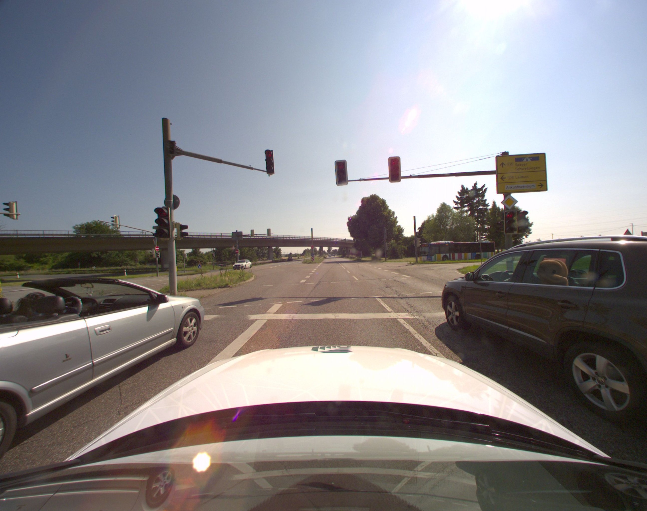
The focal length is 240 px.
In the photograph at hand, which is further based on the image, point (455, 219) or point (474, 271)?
point (455, 219)

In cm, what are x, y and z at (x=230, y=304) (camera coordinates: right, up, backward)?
(-315, -160, -781)

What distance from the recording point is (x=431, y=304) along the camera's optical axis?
7210 mm

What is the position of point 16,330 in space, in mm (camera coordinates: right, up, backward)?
(-2509, -610, -1952)

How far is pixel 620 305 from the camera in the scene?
2.02m

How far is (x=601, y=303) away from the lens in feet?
7.33

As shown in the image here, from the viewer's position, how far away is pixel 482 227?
55.3 meters

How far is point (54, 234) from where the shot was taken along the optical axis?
1497 inches

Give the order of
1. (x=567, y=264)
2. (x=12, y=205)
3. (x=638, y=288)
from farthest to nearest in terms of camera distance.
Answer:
1. (x=12, y=205)
2. (x=567, y=264)
3. (x=638, y=288)

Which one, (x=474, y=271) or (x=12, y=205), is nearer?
(x=474, y=271)

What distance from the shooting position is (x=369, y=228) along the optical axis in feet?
169

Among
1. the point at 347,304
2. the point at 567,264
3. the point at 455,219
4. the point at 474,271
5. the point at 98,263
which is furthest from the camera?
the point at 98,263

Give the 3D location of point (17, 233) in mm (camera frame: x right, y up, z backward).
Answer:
(-44661, 2957, -34858)

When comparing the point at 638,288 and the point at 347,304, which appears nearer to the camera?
the point at 638,288

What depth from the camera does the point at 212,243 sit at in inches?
2306

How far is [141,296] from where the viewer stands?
381 cm

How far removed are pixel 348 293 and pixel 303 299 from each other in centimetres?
203

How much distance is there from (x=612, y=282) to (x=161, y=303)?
5.24 metres

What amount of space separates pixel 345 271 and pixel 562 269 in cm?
1877

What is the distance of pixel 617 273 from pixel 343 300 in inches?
253

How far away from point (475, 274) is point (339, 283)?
8.65 metres

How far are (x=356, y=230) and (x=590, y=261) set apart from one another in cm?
5189

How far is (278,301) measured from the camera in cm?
807
